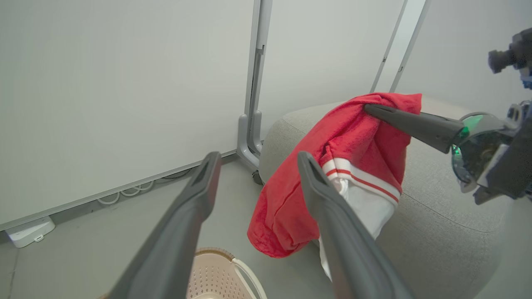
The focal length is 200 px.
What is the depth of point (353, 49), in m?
1.109
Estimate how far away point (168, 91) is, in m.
0.591
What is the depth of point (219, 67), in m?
0.660
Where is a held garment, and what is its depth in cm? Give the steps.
Pixel: (353, 141)
Edge pixels: (301, 140), (392, 214)
Apparent size = √((392 − 301)² + (214 − 140)²) = 117 px
Physical size ≈ 12.1 cm
Distance from the camera = focal length × physical size / apparent size = 200 × 12.1 / 117 = 20.7 cm
